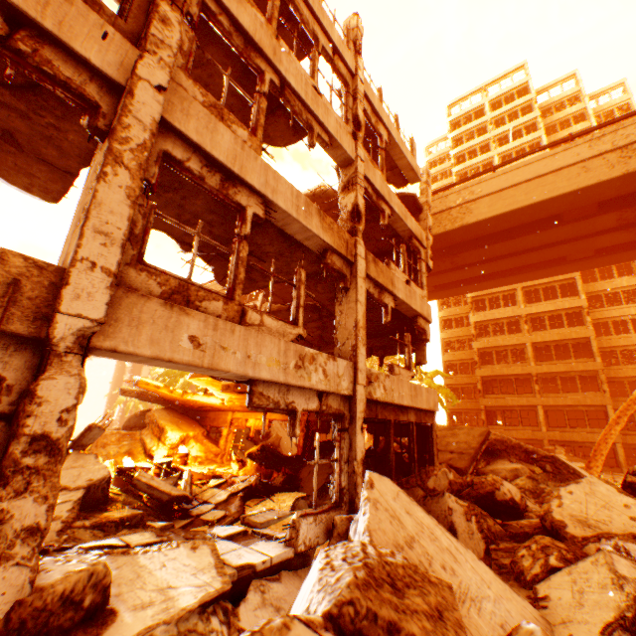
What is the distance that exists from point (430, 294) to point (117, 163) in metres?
31.5

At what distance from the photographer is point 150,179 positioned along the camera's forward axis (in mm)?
3865

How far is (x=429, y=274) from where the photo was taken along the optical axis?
28297 millimetres

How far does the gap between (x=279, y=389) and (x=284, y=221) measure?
3086 millimetres

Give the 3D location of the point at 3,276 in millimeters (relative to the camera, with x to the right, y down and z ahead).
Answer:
(-2575, -338, 2604)

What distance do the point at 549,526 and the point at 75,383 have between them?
7423mm

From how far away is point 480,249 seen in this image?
2373 centimetres

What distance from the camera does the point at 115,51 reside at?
3686mm

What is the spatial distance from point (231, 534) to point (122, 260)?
4541 millimetres

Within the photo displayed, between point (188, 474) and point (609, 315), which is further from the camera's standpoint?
point (609, 315)

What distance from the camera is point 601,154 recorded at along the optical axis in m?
17.0

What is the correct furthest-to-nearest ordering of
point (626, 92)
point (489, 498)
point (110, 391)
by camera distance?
point (110, 391) → point (626, 92) → point (489, 498)

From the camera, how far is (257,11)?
6.26 m

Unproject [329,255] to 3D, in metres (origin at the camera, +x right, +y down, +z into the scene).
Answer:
(0.24, -1.33, 6.79)

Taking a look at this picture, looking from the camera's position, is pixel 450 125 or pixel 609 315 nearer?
pixel 609 315

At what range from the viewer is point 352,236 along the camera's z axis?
303 inches

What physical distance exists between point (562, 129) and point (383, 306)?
5220 centimetres

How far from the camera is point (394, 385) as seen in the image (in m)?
8.00

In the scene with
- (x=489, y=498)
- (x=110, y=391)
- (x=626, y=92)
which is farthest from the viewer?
(x=110, y=391)

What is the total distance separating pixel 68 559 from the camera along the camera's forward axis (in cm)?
281

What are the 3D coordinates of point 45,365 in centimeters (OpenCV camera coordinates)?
(-232, 40, 271)

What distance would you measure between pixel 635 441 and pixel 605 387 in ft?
22.4

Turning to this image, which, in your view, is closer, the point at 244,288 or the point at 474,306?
the point at 244,288
